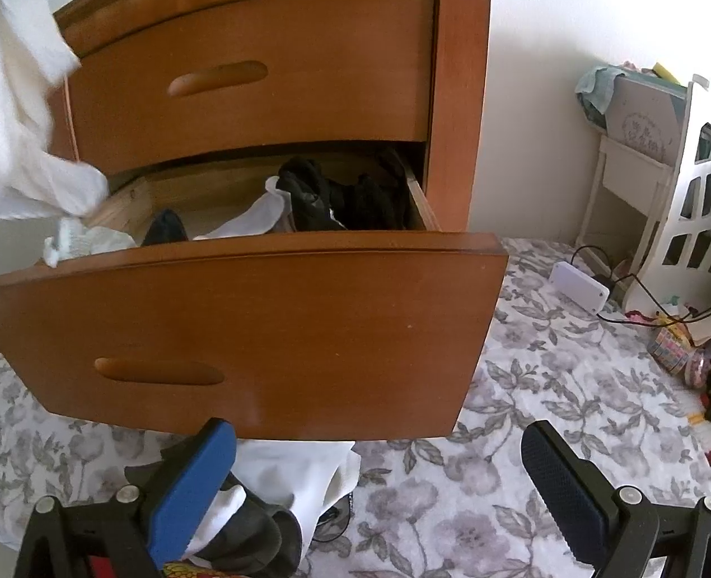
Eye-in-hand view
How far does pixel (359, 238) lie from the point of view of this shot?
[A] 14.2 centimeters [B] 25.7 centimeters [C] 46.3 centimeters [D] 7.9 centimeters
A
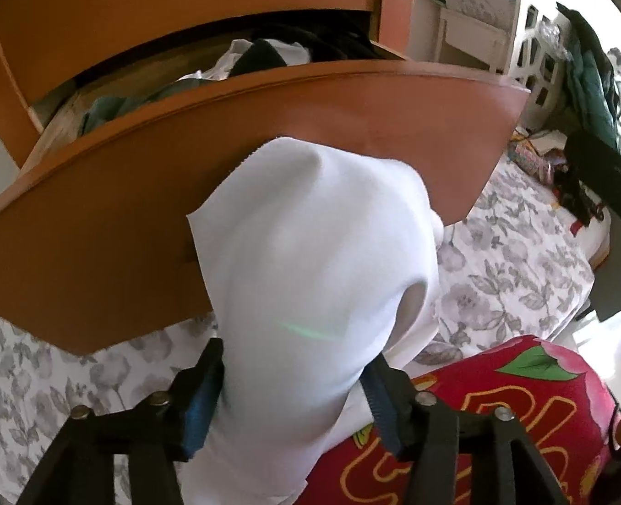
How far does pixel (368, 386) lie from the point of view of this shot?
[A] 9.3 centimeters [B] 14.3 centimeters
A
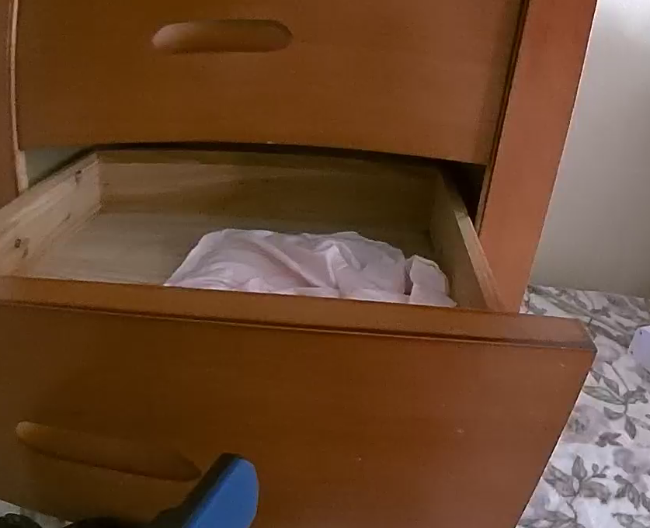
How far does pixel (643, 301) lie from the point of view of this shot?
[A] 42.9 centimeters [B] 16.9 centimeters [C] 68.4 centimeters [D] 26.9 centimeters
C
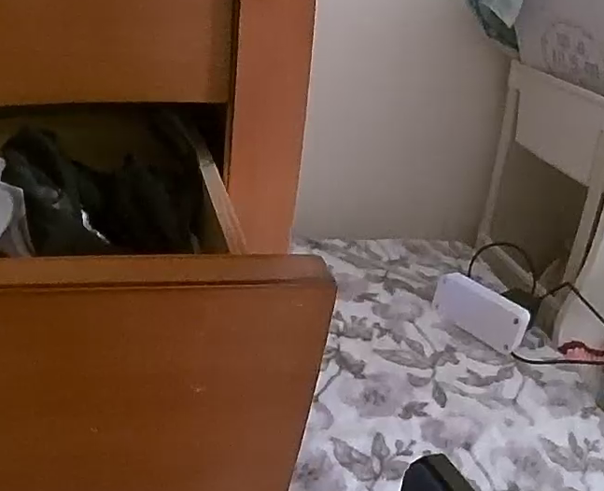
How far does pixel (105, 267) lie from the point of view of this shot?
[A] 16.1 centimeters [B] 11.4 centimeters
A
